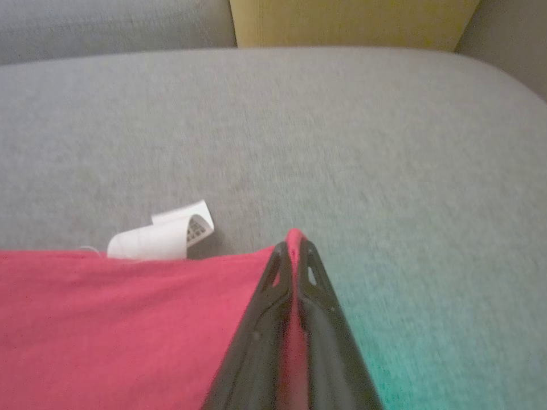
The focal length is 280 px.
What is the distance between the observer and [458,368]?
0.100 meters

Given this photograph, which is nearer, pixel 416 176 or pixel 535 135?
pixel 416 176

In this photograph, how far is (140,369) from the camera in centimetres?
8.8

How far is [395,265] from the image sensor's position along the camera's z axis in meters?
0.125

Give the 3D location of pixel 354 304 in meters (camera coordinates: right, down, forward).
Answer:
(0.034, 0.042, 0.113)

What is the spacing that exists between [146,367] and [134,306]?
0.074ft

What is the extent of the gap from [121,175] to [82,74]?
4.81 inches

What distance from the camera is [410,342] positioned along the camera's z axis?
0.346 feet

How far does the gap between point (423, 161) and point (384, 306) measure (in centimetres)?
9.7

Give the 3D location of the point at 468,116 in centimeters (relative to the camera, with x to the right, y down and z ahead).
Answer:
(14.4, -6.6, 20.2)

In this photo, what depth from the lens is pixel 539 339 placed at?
107 millimetres

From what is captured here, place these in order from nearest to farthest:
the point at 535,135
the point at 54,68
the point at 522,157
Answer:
1. the point at 522,157
2. the point at 535,135
3. the point at 54,68

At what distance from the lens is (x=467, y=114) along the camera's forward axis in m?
0.204

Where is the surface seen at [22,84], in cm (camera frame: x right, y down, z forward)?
(-17.6, -8.4, 20.7)

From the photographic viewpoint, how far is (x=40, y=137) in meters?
0.165

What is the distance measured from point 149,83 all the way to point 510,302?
24.8cm

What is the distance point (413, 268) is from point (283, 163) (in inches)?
3.40

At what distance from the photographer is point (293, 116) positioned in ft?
0.610

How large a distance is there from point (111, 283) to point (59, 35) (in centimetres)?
39.2

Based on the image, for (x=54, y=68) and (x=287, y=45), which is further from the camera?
(x=287, y=45)

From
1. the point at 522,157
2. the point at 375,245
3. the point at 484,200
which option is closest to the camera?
the point at 375,245

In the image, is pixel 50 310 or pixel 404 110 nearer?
pixel 50 310

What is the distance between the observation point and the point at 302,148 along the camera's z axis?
167mm
